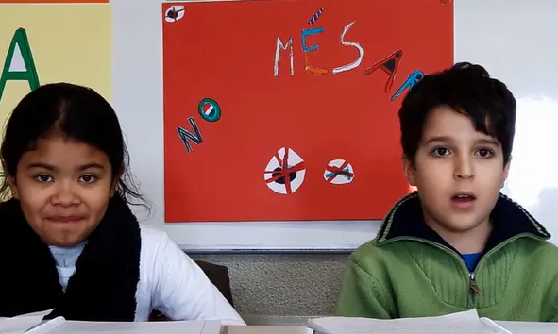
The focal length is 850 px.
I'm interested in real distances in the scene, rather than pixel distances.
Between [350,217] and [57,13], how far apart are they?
0.87 m

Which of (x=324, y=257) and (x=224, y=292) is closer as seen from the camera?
(x=224, y=292)

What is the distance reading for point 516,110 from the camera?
197cm

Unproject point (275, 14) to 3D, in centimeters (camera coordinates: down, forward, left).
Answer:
(-36, 205, 1)

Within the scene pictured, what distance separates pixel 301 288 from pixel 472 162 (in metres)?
0.62

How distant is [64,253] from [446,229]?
2.32 feet

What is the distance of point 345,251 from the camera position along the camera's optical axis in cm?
203

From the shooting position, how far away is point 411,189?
2023 mm

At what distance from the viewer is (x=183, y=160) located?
2031 millimetres

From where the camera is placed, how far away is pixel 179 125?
203 cm

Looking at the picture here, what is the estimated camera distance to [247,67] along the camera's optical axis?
80.1 inches

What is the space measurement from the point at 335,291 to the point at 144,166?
0.55m

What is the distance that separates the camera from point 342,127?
2035 mm

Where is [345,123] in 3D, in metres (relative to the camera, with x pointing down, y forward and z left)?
(-0.10, 2.04, -0.15)

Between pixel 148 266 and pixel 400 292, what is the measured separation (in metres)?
0.45

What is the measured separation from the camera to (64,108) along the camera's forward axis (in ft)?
4.91

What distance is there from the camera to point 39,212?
1474mm

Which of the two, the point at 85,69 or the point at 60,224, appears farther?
the point at 85,69

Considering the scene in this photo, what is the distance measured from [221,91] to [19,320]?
1037mm

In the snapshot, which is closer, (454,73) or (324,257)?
(454,73)

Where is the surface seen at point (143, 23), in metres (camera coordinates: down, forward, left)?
(-0.35, 2.05, 0.33)
